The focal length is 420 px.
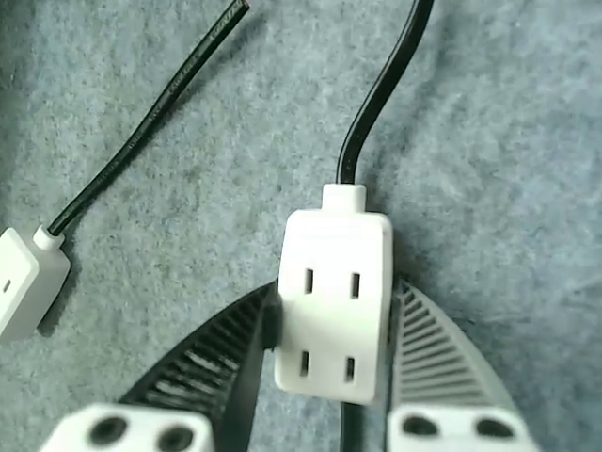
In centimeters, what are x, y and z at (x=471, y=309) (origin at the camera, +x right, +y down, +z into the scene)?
(4.5, 2.2, 11.2)

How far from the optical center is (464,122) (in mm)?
109

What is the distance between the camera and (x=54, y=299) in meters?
0.196

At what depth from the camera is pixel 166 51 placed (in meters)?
0.151

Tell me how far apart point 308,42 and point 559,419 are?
121 mm

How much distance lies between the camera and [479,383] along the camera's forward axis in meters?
0.083

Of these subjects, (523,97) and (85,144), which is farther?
(85,144)

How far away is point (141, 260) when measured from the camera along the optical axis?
16.7 cm

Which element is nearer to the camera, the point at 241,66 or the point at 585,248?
the point at 585,248

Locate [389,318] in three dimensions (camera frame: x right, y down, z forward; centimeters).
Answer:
(2.3, 2.4, 11.1)

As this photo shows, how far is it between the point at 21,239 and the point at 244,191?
0.101 meters

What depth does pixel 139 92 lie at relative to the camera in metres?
0.159

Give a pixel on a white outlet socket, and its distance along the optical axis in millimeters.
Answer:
(335, 282), 112 millimeters

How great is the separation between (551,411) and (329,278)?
0.211 feet

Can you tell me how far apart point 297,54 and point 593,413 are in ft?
0.403

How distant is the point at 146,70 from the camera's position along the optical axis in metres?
0.156

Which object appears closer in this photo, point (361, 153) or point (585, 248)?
point (585, 248)

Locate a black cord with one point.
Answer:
(377, 94)

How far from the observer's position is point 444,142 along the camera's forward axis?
0.111 m
